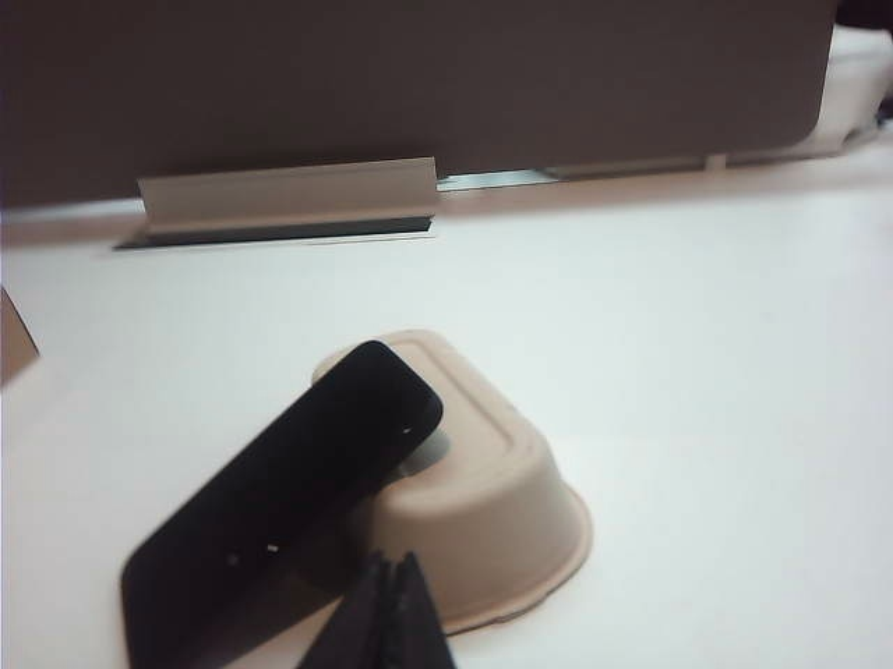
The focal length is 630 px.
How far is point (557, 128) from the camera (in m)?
0.74
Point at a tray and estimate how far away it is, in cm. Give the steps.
Location: (490, 502)
Opposite edges: (375, 548), (522, 414)
Size in pixels = sqrt((522 - 375)^2 + (548 - 414)^2) = 199 px
Physical size ≈ 8.8 cm
Depth = focal length * physical size / size in pixels = 630 * 8.8 / 199 = 27.9 cm
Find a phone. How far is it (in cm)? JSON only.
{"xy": [281, 510], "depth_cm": 26.8}
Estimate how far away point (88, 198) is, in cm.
85.0
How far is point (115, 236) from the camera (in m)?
0.79
